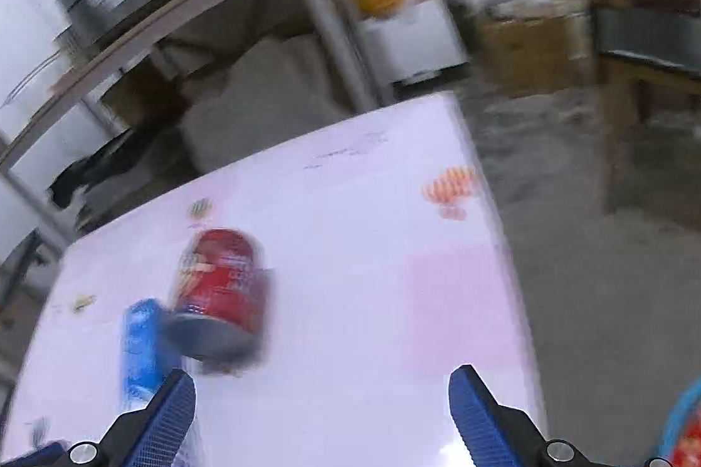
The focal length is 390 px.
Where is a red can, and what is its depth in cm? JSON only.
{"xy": [213, 323], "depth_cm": 24.7}
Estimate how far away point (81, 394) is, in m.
0.35
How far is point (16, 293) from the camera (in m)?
1.01
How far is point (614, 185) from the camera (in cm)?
65.5
